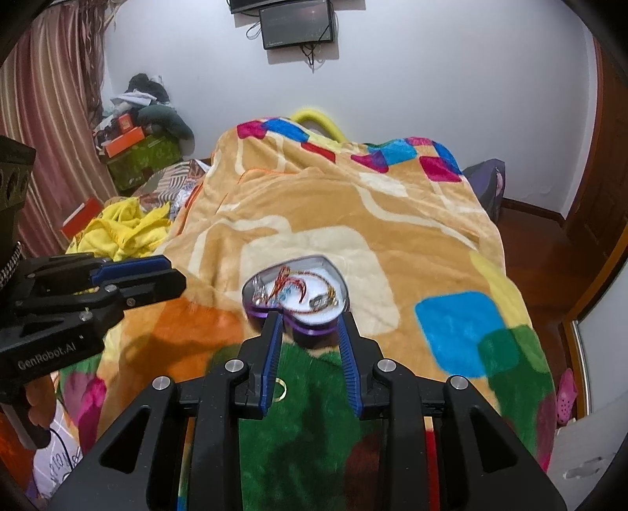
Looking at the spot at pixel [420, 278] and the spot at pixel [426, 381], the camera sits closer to the spot at pixel [426, 381].
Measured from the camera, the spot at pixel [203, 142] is 1.509 m away.
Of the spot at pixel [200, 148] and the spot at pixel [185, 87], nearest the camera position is the spot at pixel [185, 87].
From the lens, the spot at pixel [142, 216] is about 0.678 m away.
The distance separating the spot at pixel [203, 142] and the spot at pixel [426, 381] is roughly 1.869 m.
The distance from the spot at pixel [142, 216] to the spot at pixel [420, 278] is 0.821 m.
